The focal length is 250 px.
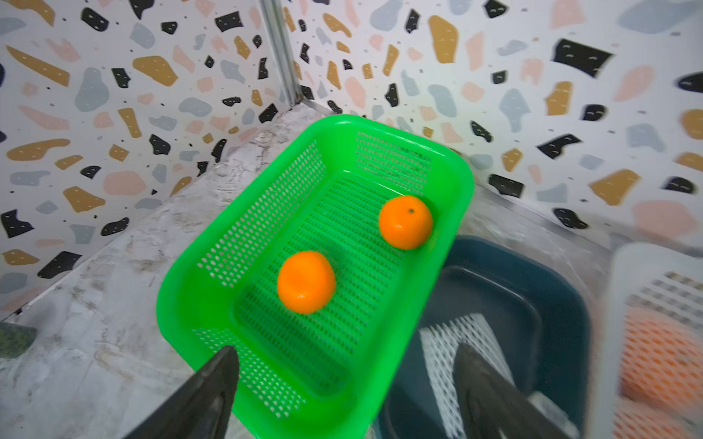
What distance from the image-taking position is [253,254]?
0.37 meters

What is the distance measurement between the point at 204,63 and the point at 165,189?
0.837 ft

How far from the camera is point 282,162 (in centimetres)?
36.3

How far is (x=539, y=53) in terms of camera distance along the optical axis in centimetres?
28.7

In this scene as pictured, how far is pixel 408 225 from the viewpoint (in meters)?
0.33

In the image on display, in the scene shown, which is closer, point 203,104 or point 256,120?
point 203,104

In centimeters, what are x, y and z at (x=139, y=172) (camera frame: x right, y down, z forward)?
(-40.2, -8.3, 47.8)

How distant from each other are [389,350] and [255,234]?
0.779ft

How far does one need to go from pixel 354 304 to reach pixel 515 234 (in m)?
0.27

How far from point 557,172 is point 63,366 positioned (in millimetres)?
734

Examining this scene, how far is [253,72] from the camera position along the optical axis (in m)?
0.55

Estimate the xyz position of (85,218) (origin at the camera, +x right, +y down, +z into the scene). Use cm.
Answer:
(-47.7, 0.2, 44.9)

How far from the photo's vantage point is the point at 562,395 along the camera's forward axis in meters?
0.24

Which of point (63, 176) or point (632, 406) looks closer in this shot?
point (632, 406)

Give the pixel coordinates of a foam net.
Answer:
(449, 342)

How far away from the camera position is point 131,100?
1.382ft

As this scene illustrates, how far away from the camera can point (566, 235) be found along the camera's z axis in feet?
1.27
